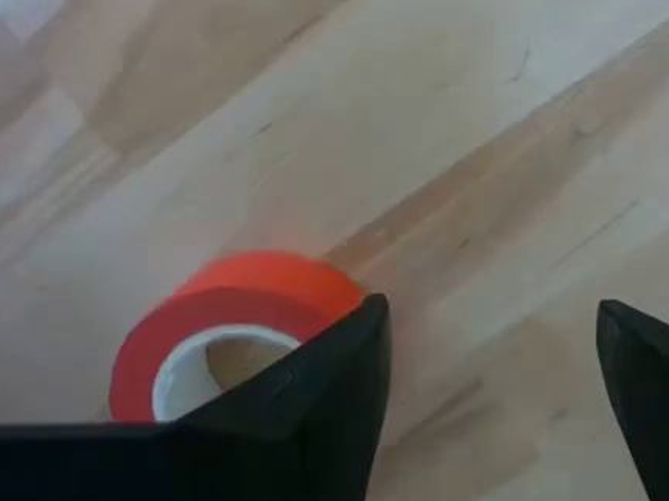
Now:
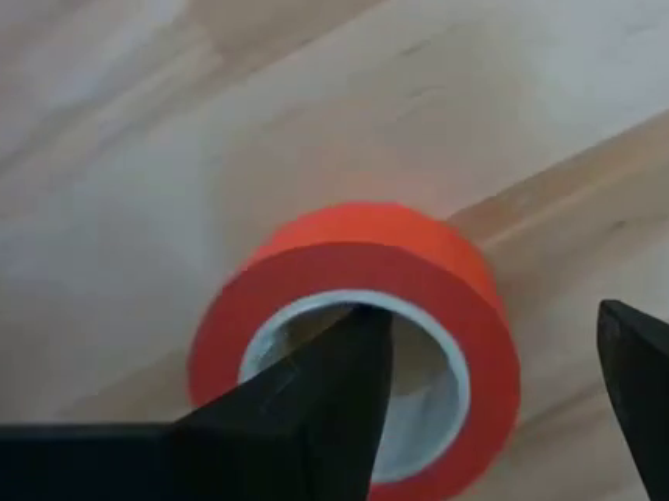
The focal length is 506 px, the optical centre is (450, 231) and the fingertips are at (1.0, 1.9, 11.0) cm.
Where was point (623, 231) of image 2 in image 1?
[469, 247]
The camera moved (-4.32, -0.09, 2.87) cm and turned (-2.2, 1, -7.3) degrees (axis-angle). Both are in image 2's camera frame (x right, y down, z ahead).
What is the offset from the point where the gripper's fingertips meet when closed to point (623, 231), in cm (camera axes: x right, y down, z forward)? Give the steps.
In image 1: (469, 247)
Lens distortion: small
With the camera's turn undone = (469, 247) rotated by (2.2, -1, 7.3) degrees = (459, 229)
Shift in x = 459 − 623 = -164 px
Pixels from centre = 459 − 450 = 9 px
Depth = (focal length × move right − pixels from centre × move ahead) ÷ shift = (506 × (-4.32) − 9 × 2.87) ÷ (-164) = (-2185.92 − 25.83) ÷ (-164) = -2211.75 ÷ (-164) = 13.5 cm
Right of the camera = (x − centre x) × depth ÷ focal length = (623 − 450) × 13.5 ÷ 506 = 4.6 cm
Down from the camera = (y − centre y) × depth ÷ focal length = (231 − 231) × 13.5 ÷ 506 = 0.0 cm
From the fingertips = (right, down, depth) − fingertips = (4.6, 0.0, 13.5) − (1.0, 1.9, 11.0) = (3.6, -1.9, 2.5) cm
Would closing now pinch that exact spot? no
